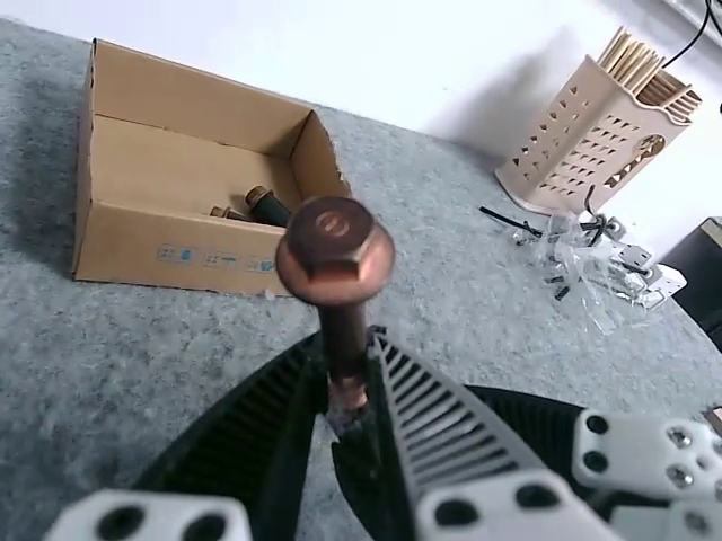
> is the point at 511,404 behind the point at 381,67 depth-wise
Return a boolean.
false
> Does the point at 380,108 lie beyond 40 inches of the camera? Return a boolean.
false
> Along the viewing direction, how far away is the point at 139,366?
9.0 inches
> how much behind the point at 126,207 is the point at 513,174
14.4 inches
> how far between the point at 511,404 and the point at 126,207
6.9 inches
> What distance separates the point at 626,241 from the camera?
22.0 inches
